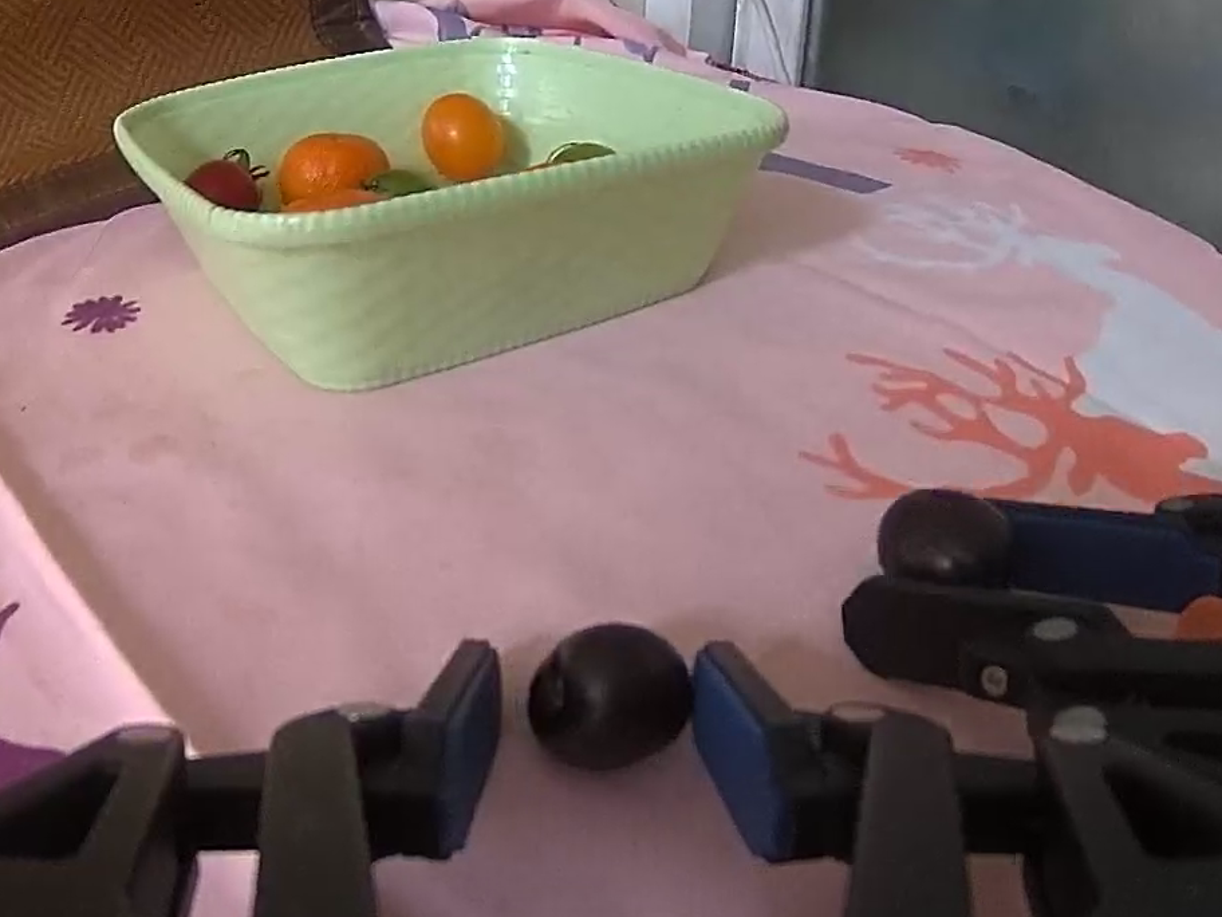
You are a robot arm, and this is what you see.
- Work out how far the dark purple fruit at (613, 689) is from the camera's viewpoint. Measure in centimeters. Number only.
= 13.7
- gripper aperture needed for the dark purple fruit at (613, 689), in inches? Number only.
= 1.0
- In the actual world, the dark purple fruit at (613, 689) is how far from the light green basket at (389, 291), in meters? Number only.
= 0.120
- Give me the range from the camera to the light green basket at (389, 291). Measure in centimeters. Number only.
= 22.2
